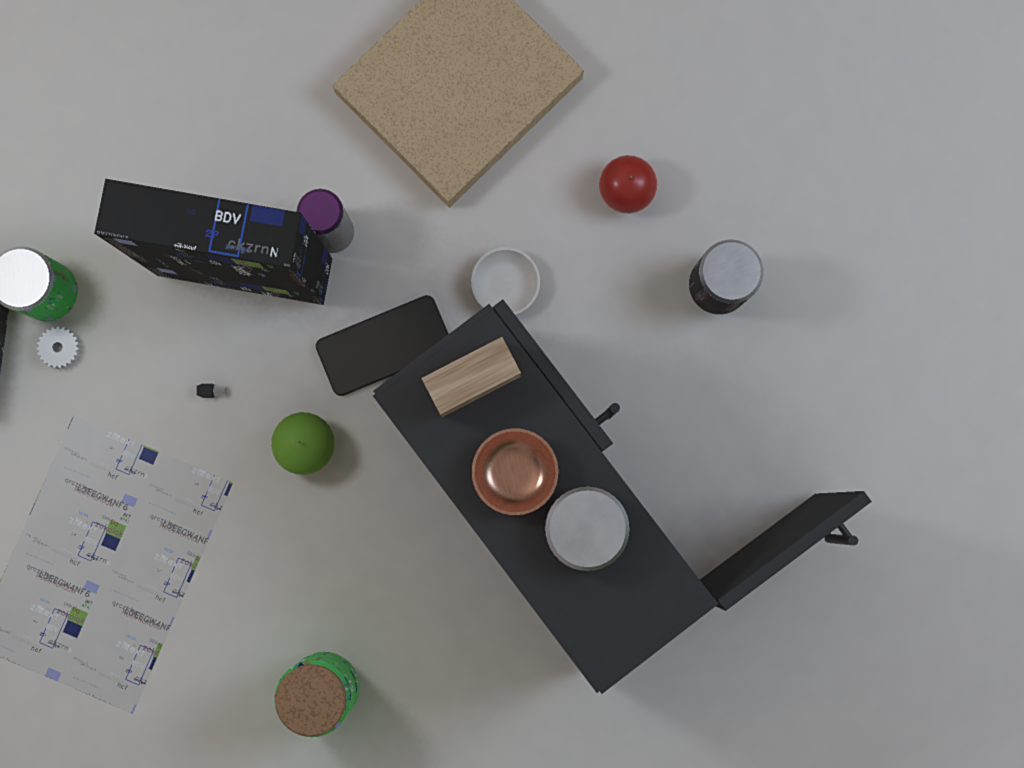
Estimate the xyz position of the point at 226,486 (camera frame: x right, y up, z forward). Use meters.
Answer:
(-0.343, -0.123, 1.847)

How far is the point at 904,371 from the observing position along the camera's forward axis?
1861 millimetres

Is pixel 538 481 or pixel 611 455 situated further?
pixel 611 455

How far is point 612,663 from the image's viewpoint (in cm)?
157.7

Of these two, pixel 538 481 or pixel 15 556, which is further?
pixel 15 556

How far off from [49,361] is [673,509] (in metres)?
0.769

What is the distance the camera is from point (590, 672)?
62.07 inches

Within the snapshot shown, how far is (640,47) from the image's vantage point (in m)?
1.893

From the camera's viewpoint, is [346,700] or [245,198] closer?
[346,700]

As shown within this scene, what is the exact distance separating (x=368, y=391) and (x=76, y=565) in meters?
0.405

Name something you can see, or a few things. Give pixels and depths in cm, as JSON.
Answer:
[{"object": "plug", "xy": [210, 390], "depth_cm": 184.4}, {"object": "box", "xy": [215, 241], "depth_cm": 157.9}]

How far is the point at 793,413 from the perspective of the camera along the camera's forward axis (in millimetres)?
1857

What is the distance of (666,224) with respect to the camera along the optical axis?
1875 millimetres

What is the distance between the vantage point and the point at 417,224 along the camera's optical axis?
6.148 ft

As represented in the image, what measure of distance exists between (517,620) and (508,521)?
0.931 feet

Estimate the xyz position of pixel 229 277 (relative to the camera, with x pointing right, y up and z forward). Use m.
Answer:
(-0.322, 0.121, 1.751)

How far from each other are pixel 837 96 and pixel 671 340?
0.366 meters

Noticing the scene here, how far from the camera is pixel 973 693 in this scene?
183.0 cm
